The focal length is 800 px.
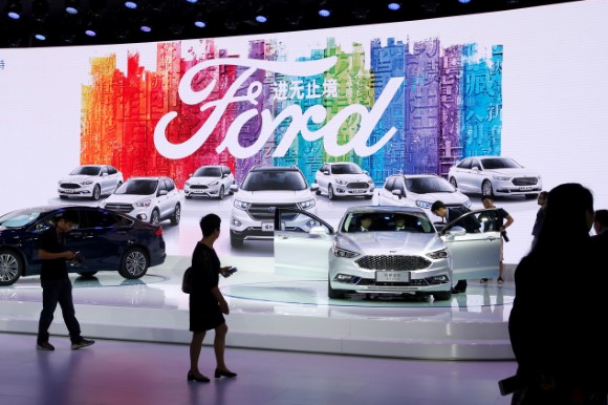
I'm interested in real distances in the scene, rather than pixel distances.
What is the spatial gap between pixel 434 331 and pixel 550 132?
19.4 feet

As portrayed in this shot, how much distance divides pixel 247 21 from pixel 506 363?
9.77 m

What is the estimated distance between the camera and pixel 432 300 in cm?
977

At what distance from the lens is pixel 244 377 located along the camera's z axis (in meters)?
6.88

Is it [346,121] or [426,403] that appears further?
[346,121]

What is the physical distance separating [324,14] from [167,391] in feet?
32.7

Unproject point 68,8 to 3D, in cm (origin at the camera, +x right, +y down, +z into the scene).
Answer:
(-457, -375, 1542)

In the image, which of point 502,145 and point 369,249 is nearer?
point 369,249

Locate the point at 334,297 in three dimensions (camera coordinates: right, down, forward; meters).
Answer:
(0.38, 1.17, 9.78)

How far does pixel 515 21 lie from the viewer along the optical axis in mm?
13044

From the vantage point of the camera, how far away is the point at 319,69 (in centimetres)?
1432

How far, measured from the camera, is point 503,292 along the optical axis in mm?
11126

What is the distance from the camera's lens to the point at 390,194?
45.6 feet

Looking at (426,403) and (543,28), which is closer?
(426,403)

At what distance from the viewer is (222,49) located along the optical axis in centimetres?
1491

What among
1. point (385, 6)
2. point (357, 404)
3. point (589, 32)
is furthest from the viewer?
point (385, 6)

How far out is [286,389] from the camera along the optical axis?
6409mm

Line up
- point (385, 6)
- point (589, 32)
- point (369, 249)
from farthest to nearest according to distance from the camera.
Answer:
point (385, 6)
point (589, 32)
point (369, 249)

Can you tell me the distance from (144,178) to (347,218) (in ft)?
18.3

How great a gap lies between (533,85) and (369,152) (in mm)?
2936

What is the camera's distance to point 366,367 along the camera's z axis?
7395 mm

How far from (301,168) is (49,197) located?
505 cm

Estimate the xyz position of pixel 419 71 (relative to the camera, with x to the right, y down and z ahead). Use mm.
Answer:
(1980, -2232, 13726)
